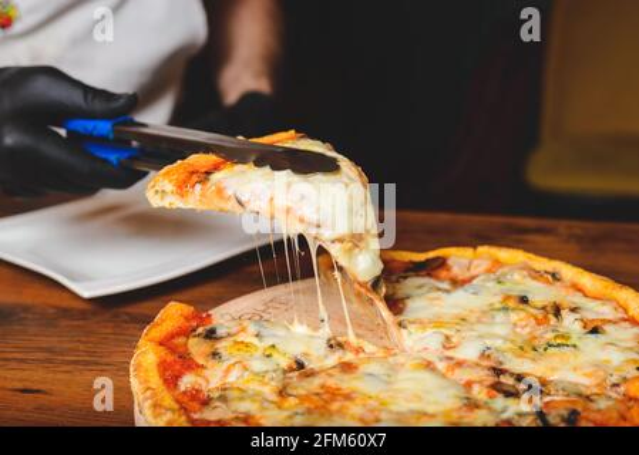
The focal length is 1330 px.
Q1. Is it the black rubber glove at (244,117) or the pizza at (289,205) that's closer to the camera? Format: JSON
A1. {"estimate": "pizza"}

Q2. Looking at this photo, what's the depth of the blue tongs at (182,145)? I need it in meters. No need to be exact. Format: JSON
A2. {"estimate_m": 0.87}

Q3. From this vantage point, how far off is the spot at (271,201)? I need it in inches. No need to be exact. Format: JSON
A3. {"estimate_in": 32}

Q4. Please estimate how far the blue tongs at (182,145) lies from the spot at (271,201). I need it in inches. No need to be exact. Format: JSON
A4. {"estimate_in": 4}

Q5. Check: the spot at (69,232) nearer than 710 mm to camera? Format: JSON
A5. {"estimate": false}

